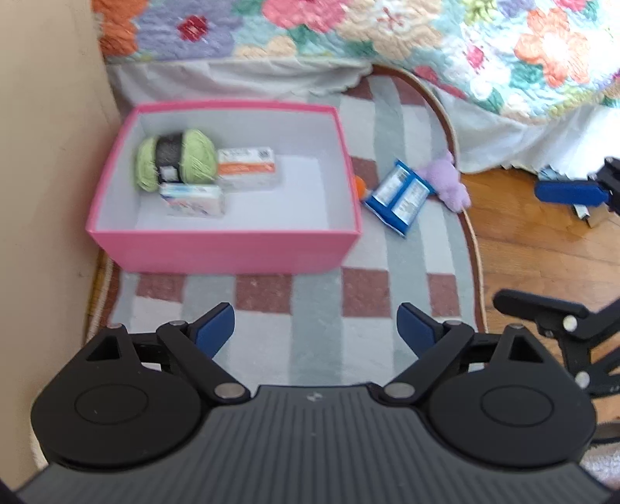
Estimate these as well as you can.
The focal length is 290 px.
In terms of depth, which comes first from the camera: the surface at (193, 371) or the surface at (383, 175)? Answer in a sentence.
=> In the comparison between the surface at (193, 371) and the surface at (383, 175), the closer to the camera is the surface at (193, 371).
Tell me how far into the scene the surface at (403, 205) sits, measured from the camera. Answer in a sentence.
=> Relative to the camera, the surface at (403, 205) sits at a depth of 431 mm.
Estimate the camera's range to the surface at (277, 214). Answer in a sentence.
=> The photo places the surface at (277, 214) at a depth of 402 mm.
What's the depth to the surface at (74, 226)? Answer in a sentence.
=> The distance from the camera to the surface at (74, 226) comes out to 256 mm.
So which is further, the surface at (176, 228) or the surface at (427, 126)? Answer in a sentence.
=> Given the surface at (176, 228) and the surface at (427, 126), the farther one from the lens is the surface at (427, 126).
